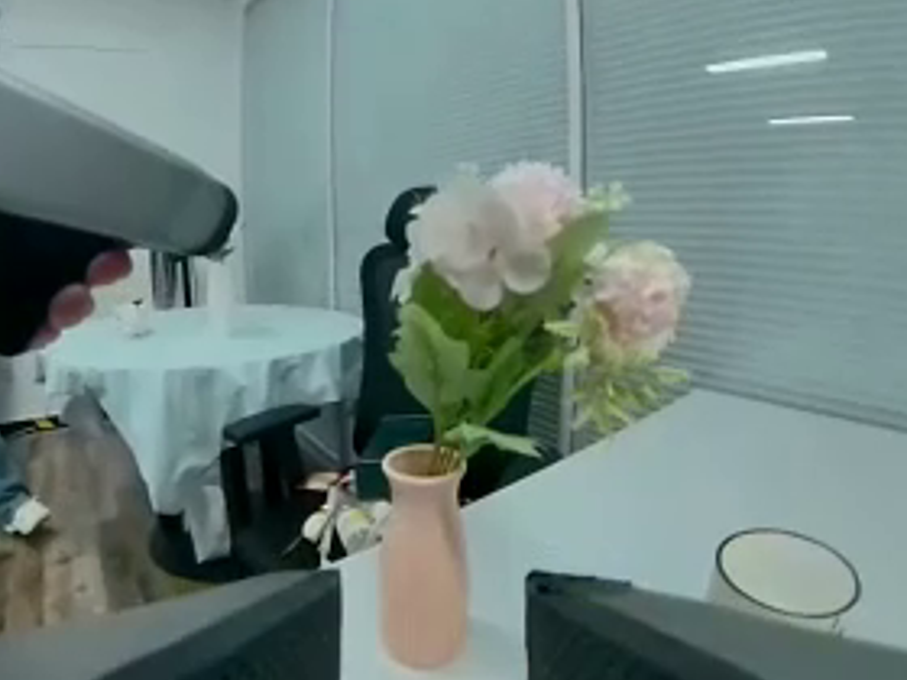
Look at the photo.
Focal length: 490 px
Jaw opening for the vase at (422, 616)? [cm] 4.8 centimeters
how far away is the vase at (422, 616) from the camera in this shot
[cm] It's roughly 26.2 centimeters from the lens.
